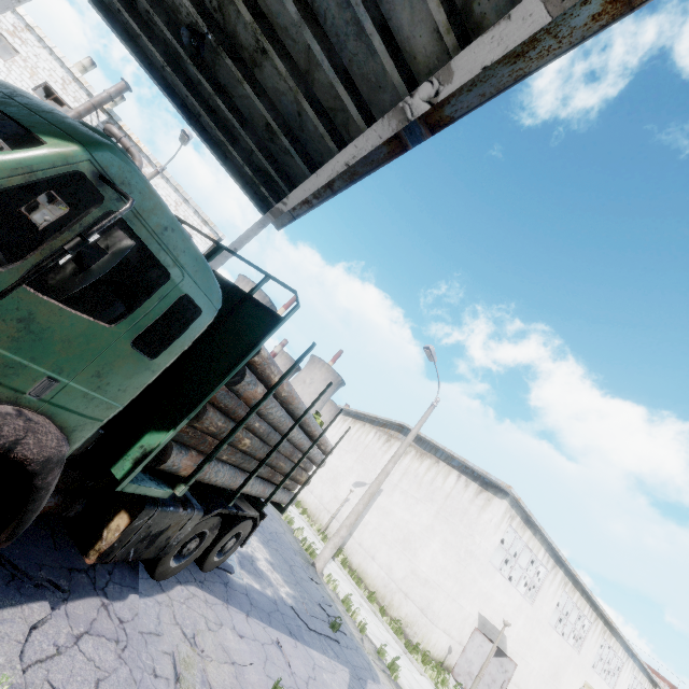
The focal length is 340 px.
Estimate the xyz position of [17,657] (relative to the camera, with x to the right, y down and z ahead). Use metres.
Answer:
(-2.93, 2.80, 3.09)

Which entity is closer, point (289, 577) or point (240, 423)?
point (240, 423)

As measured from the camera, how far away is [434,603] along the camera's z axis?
15.4 meters

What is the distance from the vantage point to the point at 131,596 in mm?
4918

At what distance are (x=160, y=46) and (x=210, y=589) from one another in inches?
489

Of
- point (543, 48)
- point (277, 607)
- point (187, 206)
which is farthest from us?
point (187, 206)

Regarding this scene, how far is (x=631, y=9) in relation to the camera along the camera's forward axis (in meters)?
3.29

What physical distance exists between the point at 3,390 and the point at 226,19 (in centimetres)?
829

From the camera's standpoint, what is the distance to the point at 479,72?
14.7 ft

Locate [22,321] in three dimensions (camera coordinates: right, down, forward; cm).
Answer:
(-206, -15, 220)

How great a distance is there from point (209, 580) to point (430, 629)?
1261cm

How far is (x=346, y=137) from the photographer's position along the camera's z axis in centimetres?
730

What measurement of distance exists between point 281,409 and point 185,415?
1940 mm

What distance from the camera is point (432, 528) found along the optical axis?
58.8 feet

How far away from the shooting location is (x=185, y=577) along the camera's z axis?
6.36 meters

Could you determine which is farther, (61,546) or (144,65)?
(144,65)

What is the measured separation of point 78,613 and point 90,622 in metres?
0.19

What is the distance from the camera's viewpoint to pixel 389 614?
16.2 meters

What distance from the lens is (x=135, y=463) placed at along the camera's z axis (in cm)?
349

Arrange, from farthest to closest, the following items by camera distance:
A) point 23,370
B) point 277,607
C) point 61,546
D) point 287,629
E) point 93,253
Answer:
point 277,607
point 287,629
point 61,546
point 23,370
point 93,253

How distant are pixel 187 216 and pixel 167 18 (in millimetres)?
19925

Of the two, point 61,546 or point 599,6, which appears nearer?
point 599,6

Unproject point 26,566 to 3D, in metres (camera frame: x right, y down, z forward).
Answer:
(-3.67, 2.56, 3.97)
